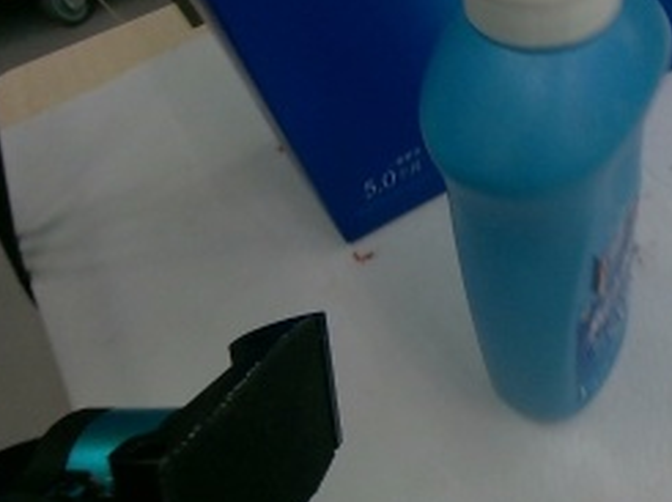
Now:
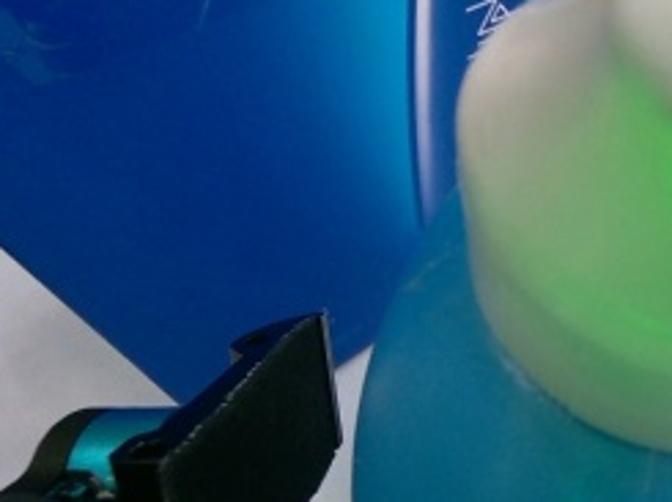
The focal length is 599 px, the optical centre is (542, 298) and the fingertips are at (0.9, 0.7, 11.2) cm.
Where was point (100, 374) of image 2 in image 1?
[291, 198]
